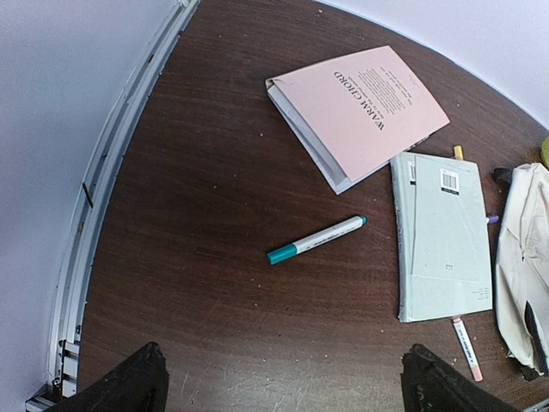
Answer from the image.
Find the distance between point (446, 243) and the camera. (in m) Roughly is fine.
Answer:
0.33 metres
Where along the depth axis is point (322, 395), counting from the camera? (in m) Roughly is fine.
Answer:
0.27 metres
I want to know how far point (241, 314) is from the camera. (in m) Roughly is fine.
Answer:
0.28 metres
